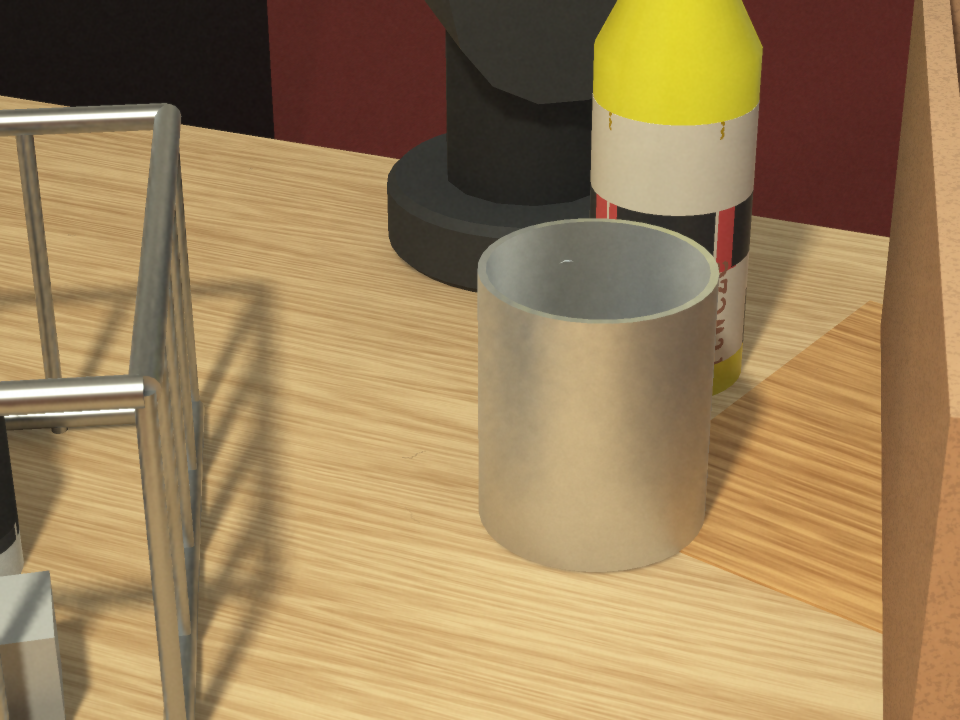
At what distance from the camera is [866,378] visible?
0.846 meters

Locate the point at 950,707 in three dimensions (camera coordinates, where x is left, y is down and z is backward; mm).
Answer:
(-122, 90, -518)

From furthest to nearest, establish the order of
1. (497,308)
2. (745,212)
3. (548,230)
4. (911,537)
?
(745,212), (548,230), (497,308), (911,537)

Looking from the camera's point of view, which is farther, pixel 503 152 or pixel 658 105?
pixel 503 152

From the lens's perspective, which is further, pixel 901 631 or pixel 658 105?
pixel 658 105

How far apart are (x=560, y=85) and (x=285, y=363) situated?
0.562 feet

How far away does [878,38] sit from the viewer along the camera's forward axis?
364.8 cm

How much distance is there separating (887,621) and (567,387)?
133 millimetres

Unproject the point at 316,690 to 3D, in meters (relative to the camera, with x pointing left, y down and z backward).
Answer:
(0.054, 0.110, -0.662)

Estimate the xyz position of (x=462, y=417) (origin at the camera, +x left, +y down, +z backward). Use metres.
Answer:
(0.007, 0.024, -0.820)

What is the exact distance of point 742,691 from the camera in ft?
2.168

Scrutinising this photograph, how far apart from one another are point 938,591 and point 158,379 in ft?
0.733

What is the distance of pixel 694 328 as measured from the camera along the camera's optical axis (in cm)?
68.9

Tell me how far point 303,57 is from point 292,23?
0.618 feet

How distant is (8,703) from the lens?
633 millimetres

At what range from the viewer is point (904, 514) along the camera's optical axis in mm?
620

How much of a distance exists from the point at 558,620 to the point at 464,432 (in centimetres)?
13.3

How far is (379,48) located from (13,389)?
3.103 meters

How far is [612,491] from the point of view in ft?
2.309

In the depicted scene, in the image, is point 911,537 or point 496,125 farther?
point 496,125

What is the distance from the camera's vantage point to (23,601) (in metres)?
0.642

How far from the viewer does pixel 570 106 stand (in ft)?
2.959

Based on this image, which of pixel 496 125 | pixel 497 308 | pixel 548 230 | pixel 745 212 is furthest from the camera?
pixel 496 125
